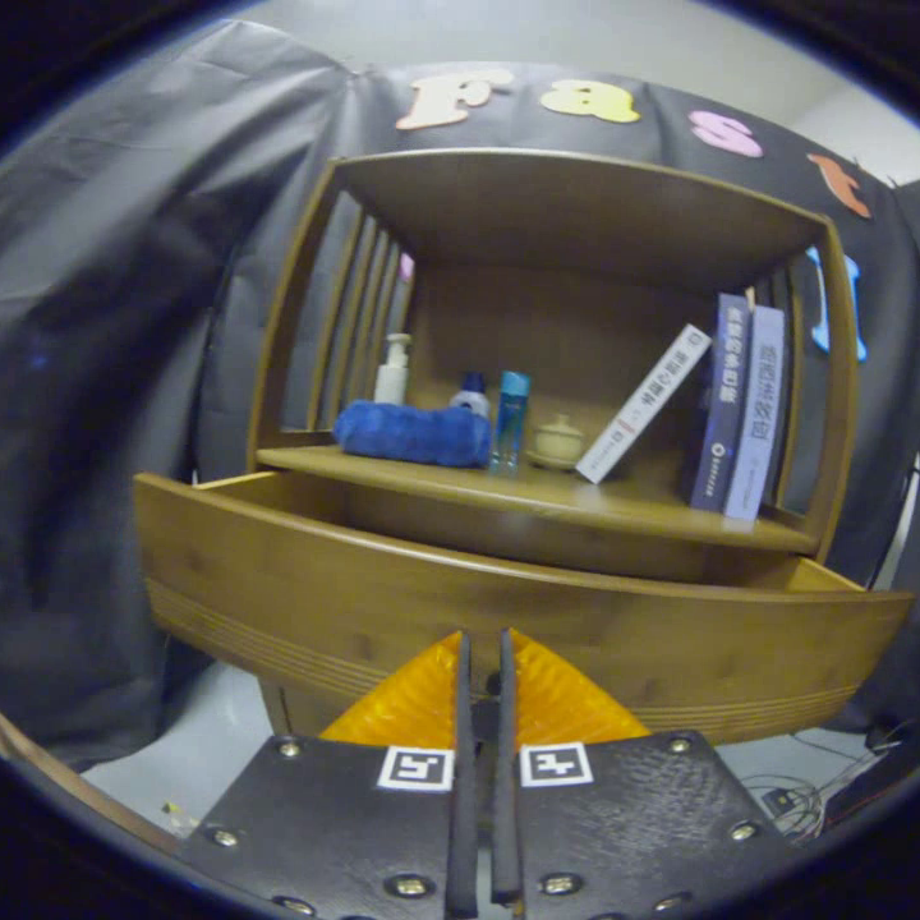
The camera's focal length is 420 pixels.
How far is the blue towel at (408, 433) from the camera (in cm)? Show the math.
Actual size ≈ 16.7 cm
Opposite edges: (333, 428), (489, 439)
Size in pixels = √((489 - 333)² + (439 - 428)²) = 156 px
Distance = focal length · actual size / size in pixels = 420 · 16.7 / 156 = 45.0 cm
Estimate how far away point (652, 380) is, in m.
0.448
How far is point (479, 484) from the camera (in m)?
0.363
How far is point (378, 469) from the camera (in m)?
0.366
